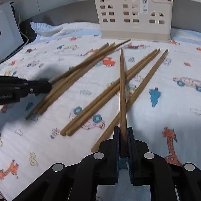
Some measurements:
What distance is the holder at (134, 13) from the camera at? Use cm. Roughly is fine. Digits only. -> 25
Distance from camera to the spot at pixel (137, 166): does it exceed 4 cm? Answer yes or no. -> Yes
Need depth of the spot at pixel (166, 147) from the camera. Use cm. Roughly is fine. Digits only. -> 12
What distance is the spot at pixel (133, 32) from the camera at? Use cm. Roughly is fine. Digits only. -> 29
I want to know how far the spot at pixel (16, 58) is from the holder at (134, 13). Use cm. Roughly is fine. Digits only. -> 43
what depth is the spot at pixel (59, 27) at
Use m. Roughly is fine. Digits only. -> 0.43
